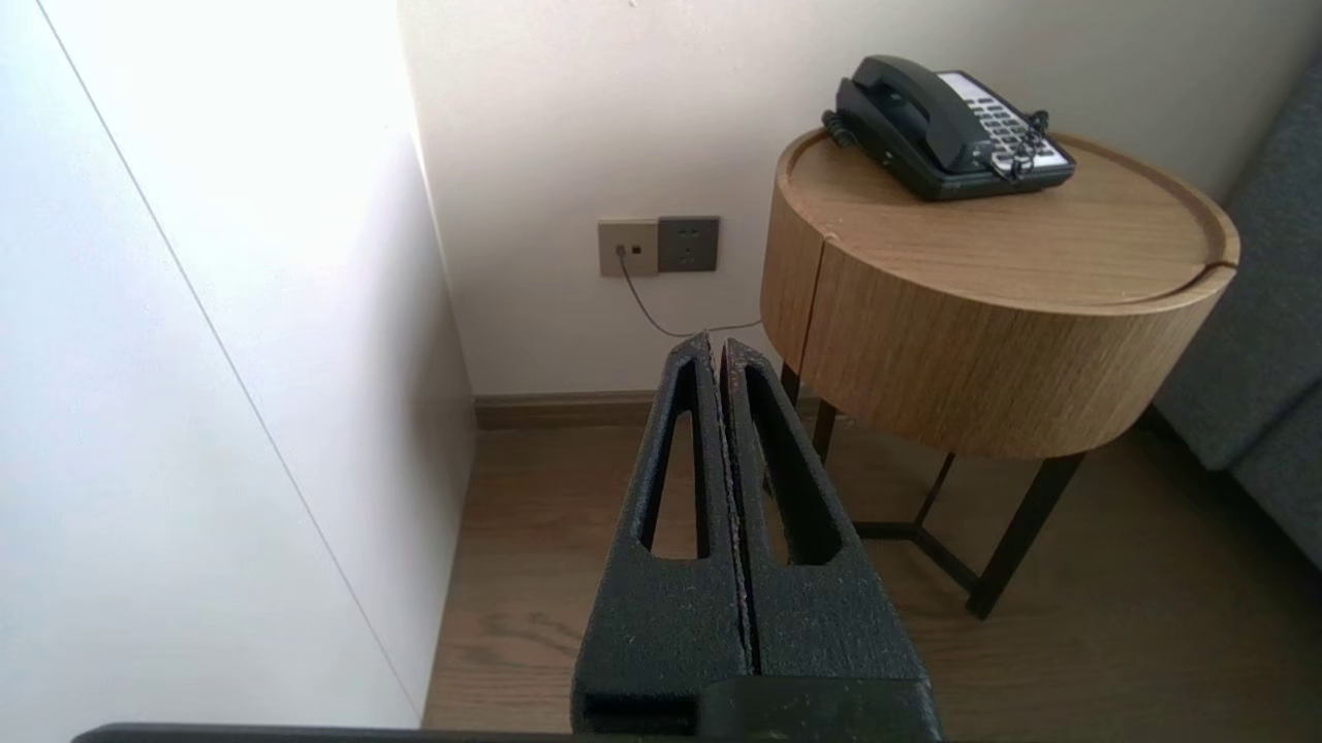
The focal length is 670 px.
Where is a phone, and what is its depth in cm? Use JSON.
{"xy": [962, 148], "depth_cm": 58.4}
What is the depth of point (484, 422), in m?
1.203
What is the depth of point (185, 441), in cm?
37.6
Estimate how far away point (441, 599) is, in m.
0.944
